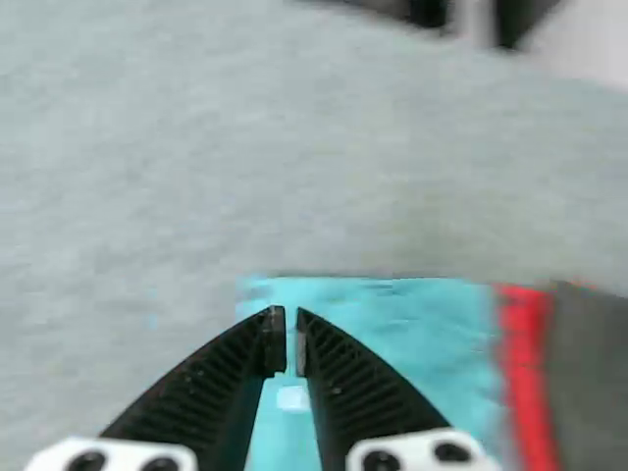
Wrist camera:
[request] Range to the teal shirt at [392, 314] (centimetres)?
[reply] about 29.8cm
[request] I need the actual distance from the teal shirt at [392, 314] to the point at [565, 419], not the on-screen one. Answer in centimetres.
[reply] about 13.1cm
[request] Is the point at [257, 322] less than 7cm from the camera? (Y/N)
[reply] N
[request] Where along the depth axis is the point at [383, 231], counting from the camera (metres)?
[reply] about 0.317m
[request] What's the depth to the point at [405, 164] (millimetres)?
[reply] about 329mm
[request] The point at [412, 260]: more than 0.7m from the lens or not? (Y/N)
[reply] N
